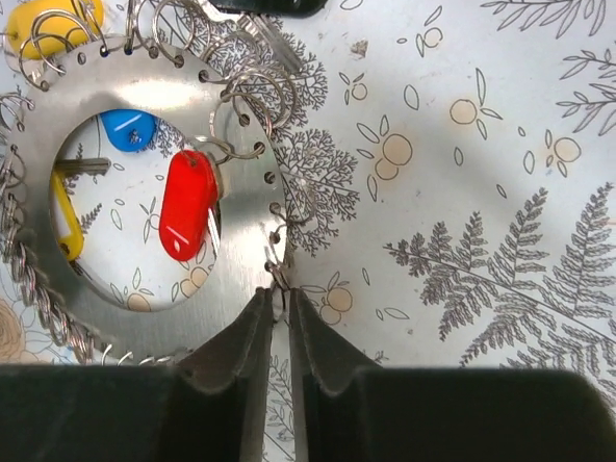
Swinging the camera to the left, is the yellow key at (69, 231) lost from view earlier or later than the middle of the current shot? Later
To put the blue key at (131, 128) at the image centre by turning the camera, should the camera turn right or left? Left
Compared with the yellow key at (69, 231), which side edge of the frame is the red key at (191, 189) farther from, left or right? Left
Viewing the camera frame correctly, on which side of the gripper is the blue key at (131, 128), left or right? Left
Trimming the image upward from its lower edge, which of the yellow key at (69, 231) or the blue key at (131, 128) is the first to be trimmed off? The yellow key
